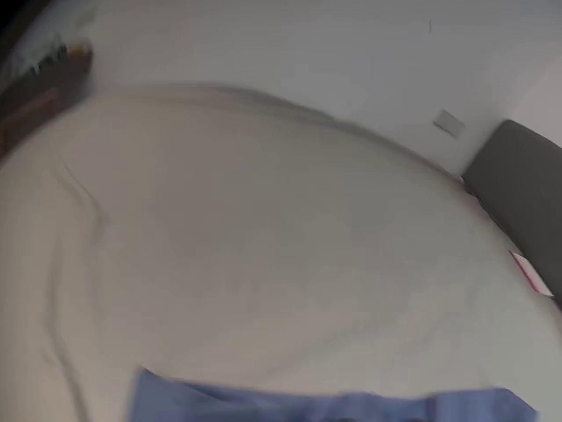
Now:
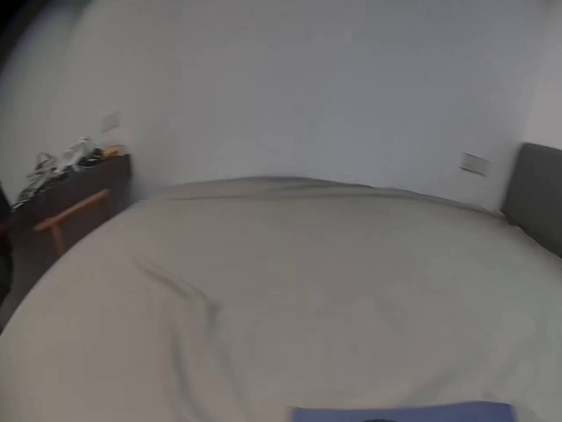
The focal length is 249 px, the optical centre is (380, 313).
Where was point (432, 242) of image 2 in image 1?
[373, 184]
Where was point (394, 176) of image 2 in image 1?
[359, 112]
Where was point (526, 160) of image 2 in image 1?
[504, 136]
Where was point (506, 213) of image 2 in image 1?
[466, 180]
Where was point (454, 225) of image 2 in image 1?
[405, 175]
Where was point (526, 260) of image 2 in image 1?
[472, 230]
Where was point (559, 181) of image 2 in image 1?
[531, 166]
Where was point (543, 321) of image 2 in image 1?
[473, 296]
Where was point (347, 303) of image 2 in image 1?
[244, 228]
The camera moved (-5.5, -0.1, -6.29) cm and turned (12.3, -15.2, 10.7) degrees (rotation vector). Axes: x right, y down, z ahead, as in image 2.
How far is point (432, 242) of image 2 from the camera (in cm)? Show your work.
Same point in image 1: (373, 184)
Lens distortion: too large to triangulate
Estimated depth ≈ 70.8 cm
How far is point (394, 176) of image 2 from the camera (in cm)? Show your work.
Same point in image 1: (359, 112)
Lens distortion: too large to triangulate
Estimated depth ≈ 120.6 cm
